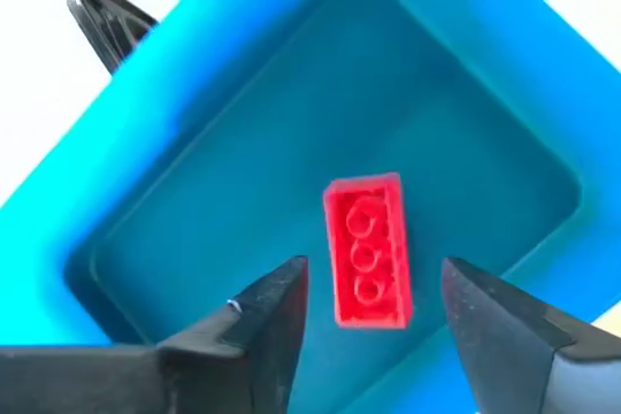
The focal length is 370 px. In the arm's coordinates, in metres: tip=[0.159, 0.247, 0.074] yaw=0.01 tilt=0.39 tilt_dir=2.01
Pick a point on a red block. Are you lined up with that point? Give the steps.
Red block: at (363, 205)
Spot straight below the gripper: (393, 254)
Error right in the image ≈ -0.013 m
Error up in the image ≈ 0.022 m
Image right, in the arm's axes = (cos(yaw), sin(yaw)) = (cos(0.01), sin(0.01)) = (1.000, 0.010)
Image up, in the arm's axes = (-sin(yaw), cos(yaw)) = (-0.010, 1.000)
Move = error right × image right + error up × image up = -0.013 × (1.000, 0.010) + 0.022 × (-0.010, 1.000) = (-0.013, 0.022) m
Target = tip + move = (0.159, 0.247) + (-0.013, 0.022) = (0.146, 0.269) m
Distance to move = √((-0.013)² + 0.022²) = 0.026 m
Lined up (within 0.02 m)? 0.026 ≥ 0.02, so no
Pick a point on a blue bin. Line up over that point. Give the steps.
Blue bin: at (274, 97)
Spot straight below the gripper: (393, 254)
Error right in the image ≈ -0.066 m
Error up in the image ≈ 0.083 m
Image right, in the arm's axes = (cos(yaw), sin(yaw)) = (cos(0.01), sin(0.01)) = (1.000, 0.010)
Image up, in the arm's axes = (-sin(yaw), cos(yaw)) = (-0.010, 1.000)
Move = error right × image right + error up × image up = -0.066 × (1.000, 0.010) + 0.083 × (-0.010, 1.000) = (-0.067, 0.082) m
Target = tip + move = (0.159, 0.247) + (-0.067, 0.082) = (0.092, 0.329) m
Distance to move = √((-0.067)² + 0.082²) = 0.106 m
Lined up before moving (within 0.02 m)? 0.106 ≥ 0.02, so no
